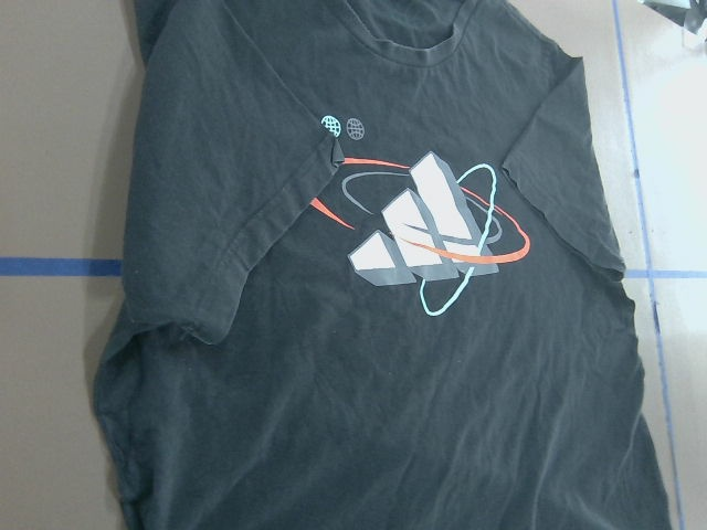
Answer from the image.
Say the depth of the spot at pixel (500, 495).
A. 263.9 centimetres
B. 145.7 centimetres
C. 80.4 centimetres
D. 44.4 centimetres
D.
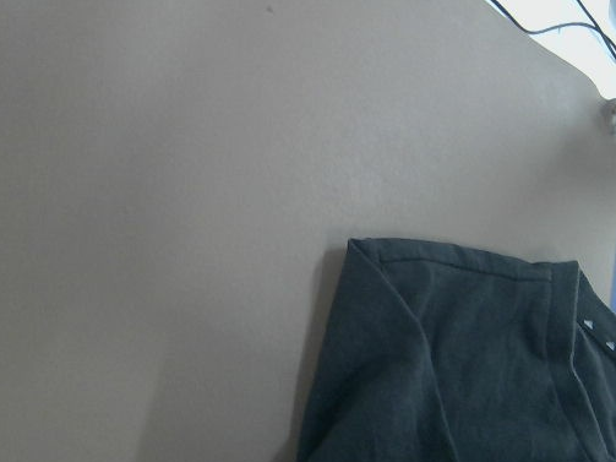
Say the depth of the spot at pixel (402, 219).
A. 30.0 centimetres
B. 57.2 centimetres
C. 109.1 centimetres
A.
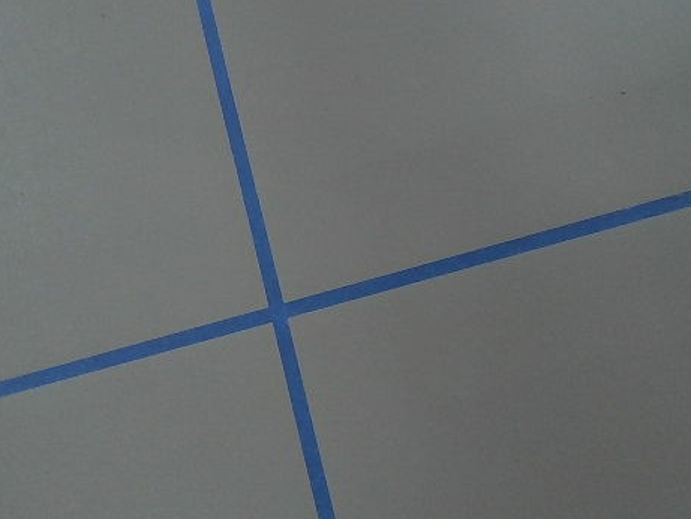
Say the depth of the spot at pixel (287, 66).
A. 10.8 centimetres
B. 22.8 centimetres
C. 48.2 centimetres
C.
